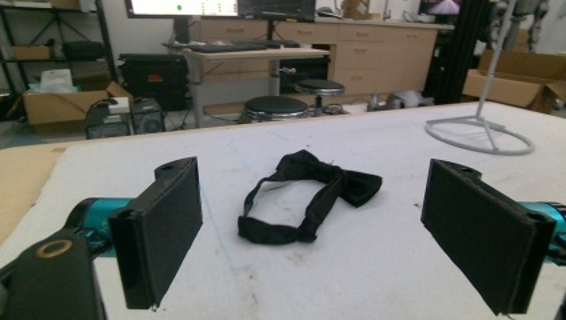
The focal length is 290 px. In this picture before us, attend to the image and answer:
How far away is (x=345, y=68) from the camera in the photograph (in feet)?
9.696

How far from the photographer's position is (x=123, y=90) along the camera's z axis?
215.9 centimetres

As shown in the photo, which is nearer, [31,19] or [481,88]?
[481,88]

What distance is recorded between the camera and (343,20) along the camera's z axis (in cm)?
272.4

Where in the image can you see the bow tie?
(309,196)

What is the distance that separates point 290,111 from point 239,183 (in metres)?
1.070

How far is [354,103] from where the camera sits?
3.128m

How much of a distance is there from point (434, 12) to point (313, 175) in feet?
12.687

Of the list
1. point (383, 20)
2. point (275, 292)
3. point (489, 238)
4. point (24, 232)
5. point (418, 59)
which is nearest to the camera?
point (489, 238)

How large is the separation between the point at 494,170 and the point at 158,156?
382mm

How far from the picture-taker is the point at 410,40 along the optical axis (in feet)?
10.391

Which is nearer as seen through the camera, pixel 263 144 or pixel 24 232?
pixel 24 232

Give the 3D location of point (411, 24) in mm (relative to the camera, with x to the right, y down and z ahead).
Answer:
(1378, -1452, 3082)

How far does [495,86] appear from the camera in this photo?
69.97 inches

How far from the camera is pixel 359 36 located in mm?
2862

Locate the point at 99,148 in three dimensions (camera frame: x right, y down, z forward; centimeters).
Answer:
(-21.6, -1.3, 33.9)

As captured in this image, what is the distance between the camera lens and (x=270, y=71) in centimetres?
207.1

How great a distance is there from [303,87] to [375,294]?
1726mm
